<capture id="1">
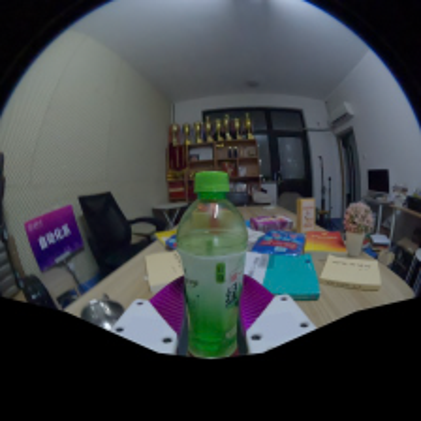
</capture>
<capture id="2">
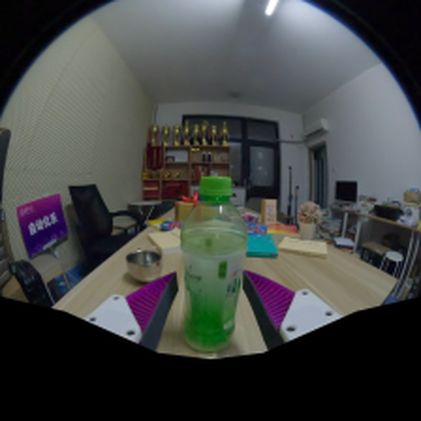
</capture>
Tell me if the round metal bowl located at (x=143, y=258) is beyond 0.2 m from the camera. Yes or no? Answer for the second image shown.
yes

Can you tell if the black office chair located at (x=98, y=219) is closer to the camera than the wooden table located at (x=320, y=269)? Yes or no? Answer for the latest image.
no

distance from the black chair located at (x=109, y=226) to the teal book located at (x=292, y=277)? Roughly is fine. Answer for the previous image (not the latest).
approx 1.4 m

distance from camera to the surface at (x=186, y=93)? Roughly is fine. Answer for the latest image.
Looks like 2.8 m.

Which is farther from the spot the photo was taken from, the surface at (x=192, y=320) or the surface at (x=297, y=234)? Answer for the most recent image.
My answer is the surface at (x=297, y=234).

